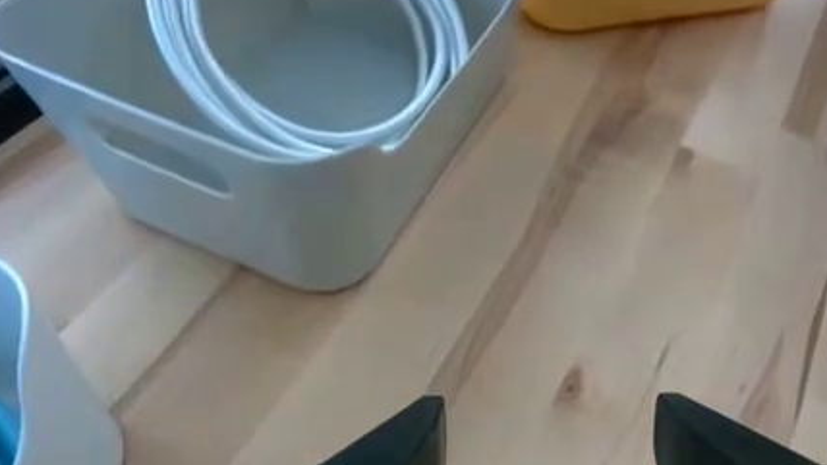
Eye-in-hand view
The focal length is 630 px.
In the tool frame, the grey bin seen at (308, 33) is offset from the fingertips by 111 mm to the left, 81 mm up and 272 mm forward.
